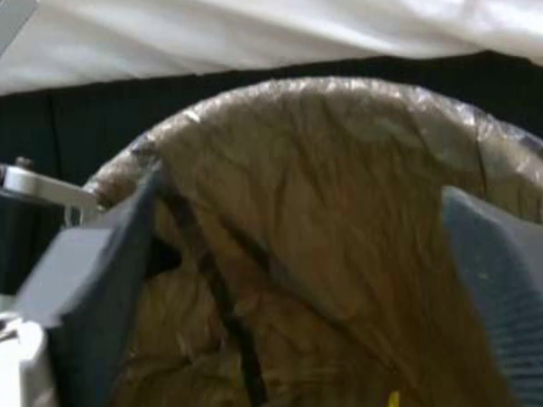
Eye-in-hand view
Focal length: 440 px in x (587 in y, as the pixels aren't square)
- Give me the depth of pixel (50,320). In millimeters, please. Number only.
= 83
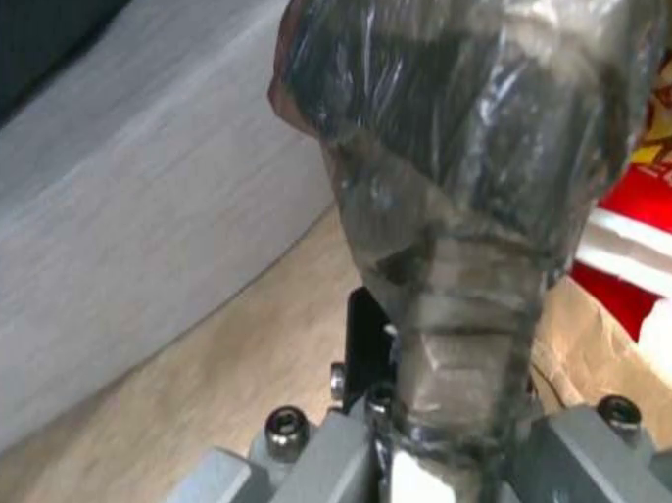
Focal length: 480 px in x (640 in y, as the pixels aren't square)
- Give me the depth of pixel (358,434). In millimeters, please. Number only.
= 84
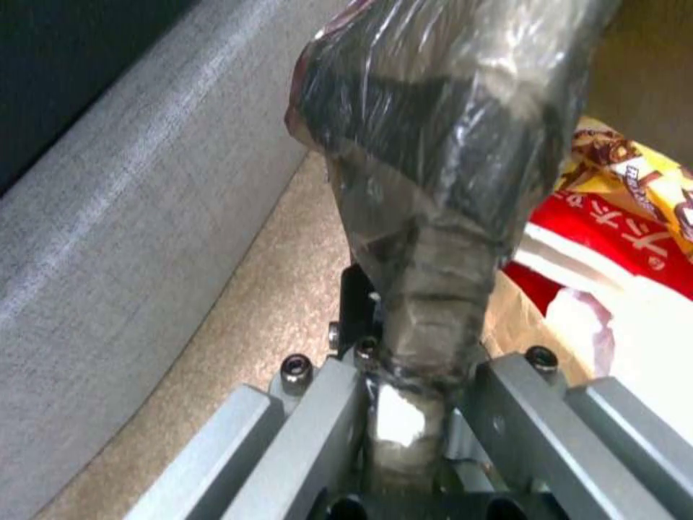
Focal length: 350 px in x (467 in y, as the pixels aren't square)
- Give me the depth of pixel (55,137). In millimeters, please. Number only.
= 210
